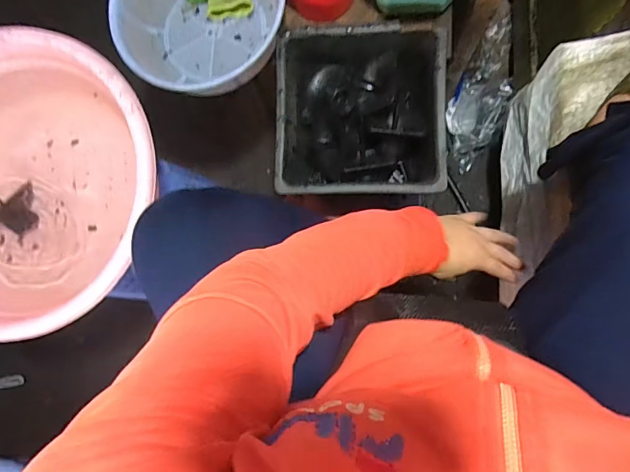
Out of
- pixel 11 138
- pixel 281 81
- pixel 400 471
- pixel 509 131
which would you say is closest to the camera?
pixel 400 471

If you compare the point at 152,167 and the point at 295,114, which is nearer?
the point at 152,167

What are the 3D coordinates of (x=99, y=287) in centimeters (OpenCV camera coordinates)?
(-28.4, 6.8, 58.4)

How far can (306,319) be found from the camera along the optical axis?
1.139 feet

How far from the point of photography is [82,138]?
29.12 inches

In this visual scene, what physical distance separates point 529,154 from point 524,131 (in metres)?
0.059

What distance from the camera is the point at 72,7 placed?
2.043 m

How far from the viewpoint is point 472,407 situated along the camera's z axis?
9.39 inches

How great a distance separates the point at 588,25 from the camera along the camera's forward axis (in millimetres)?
769

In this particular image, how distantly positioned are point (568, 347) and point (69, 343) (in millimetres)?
1353

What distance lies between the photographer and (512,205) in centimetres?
90.0

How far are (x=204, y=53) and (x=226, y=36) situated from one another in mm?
46

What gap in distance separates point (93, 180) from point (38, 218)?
105mm

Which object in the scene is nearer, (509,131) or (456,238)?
(456,238)

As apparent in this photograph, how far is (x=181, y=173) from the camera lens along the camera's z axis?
2.733ft

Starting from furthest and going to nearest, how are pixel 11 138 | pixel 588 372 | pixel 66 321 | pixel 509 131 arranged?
pixel 509 131 > pixel 11 138 > pixel 66 321 > pixel 588 372

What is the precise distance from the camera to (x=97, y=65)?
61.9 centimetres

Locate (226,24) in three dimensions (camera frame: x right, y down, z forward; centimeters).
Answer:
(-14.8, -35.7, 74.8)

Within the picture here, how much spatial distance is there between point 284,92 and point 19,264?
0.509 meters

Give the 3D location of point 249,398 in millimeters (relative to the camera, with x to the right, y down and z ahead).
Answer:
(-36, 91, 246)

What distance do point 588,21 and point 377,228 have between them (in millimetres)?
656

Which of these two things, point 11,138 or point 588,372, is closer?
point 588,372

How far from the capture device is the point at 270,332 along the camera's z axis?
11.68 inches
